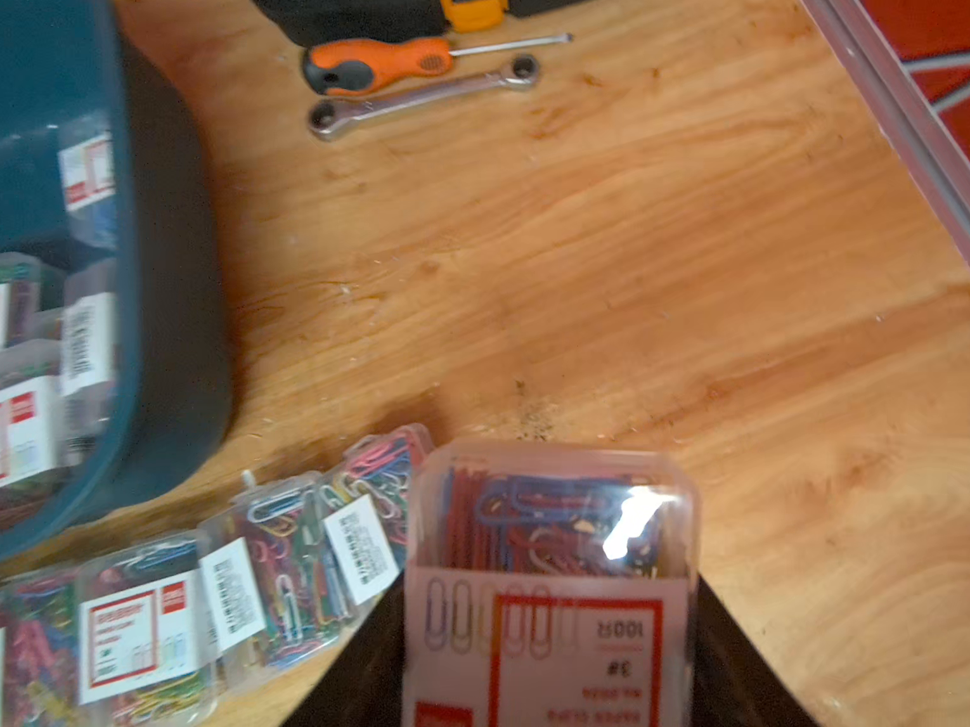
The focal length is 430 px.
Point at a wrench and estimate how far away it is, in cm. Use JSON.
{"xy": [335, 115], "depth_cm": 24.8}
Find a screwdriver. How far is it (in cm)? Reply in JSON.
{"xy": [348, 68], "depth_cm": 23.9}
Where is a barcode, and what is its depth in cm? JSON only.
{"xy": [238, 611], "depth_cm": 17.7}
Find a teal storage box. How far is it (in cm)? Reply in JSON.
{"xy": [52, 81], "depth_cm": 23.0}
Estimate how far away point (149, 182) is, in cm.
17.8
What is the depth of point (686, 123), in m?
0.246
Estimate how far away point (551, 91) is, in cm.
25.5
